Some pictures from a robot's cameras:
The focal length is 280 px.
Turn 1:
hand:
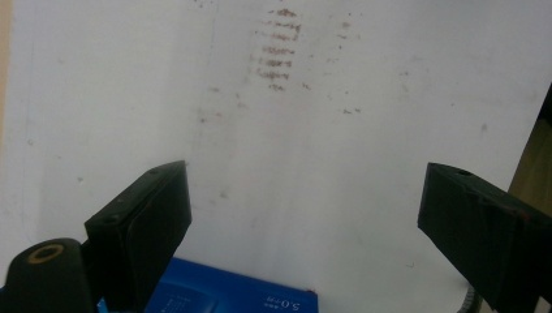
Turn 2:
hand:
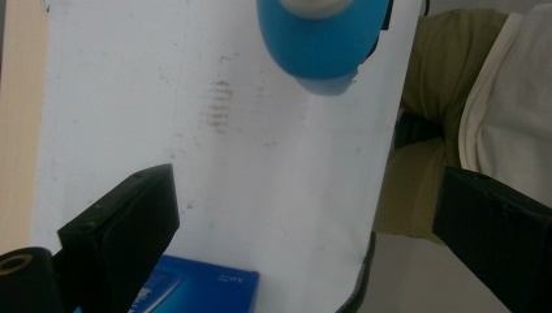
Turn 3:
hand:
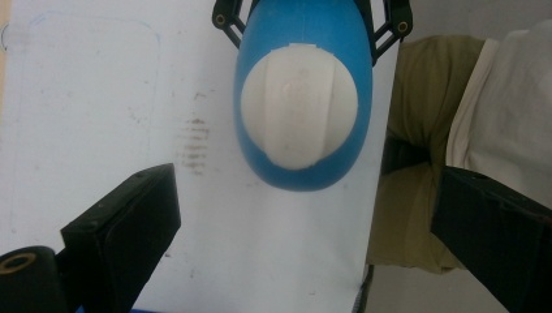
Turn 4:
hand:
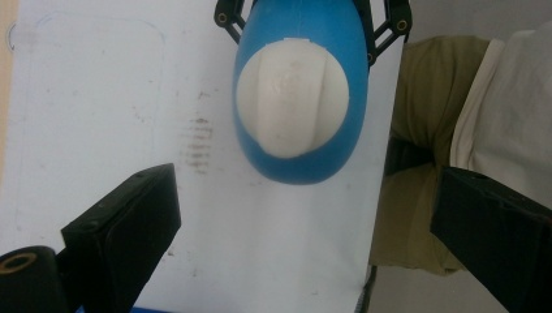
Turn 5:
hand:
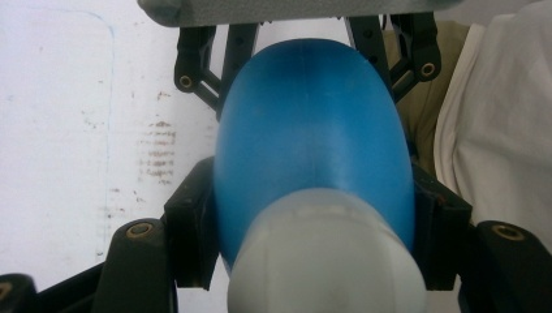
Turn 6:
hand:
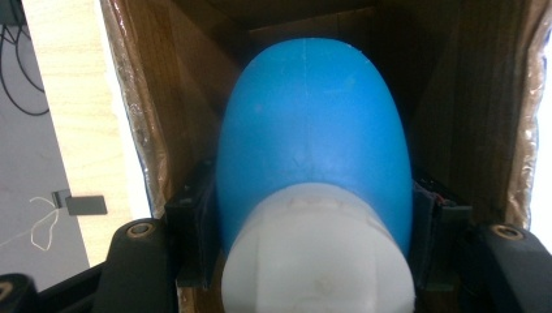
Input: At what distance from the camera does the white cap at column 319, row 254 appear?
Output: 5.1 cm.
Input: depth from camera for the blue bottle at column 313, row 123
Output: 6.9 cm.
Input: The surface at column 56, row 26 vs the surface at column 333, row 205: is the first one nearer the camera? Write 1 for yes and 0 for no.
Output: 0
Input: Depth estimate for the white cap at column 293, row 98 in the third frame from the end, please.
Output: 7.6 cm.
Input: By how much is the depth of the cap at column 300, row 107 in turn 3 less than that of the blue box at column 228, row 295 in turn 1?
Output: 19.1 cm.
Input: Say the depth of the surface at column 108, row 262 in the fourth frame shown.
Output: 6.1 cm.
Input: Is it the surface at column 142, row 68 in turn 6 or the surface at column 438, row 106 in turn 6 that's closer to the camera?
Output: The surface at column 142, row 68 in turn 6.
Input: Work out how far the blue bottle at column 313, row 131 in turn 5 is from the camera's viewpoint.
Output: 6.7 cm.
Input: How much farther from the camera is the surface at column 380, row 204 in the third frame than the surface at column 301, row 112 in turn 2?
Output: 13.0 cm.
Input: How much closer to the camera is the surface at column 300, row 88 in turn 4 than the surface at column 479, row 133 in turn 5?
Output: 29.0 cm.
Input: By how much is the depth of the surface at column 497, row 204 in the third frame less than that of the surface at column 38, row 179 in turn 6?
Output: 107.6 cm.
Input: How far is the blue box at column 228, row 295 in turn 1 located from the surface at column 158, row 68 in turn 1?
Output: 22.6 cm.
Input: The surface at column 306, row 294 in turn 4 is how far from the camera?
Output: 37.1 cm.
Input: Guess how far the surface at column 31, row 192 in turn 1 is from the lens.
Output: 30.6 cm.
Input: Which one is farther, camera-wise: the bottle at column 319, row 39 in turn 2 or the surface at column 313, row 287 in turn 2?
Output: The surface at column 313, row 287 in turn 2.
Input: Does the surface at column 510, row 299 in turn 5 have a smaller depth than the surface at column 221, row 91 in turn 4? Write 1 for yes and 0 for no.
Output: 1
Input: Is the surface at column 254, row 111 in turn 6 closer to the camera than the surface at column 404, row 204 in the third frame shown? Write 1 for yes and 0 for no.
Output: 1
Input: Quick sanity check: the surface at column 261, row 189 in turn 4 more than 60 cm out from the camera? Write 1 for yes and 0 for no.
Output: 0
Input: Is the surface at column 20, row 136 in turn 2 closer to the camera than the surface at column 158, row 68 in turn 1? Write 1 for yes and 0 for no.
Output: 0
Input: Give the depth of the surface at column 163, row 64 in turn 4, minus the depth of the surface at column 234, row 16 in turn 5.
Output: 30.4 cm.
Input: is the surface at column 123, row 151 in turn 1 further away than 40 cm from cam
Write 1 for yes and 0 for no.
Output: 0
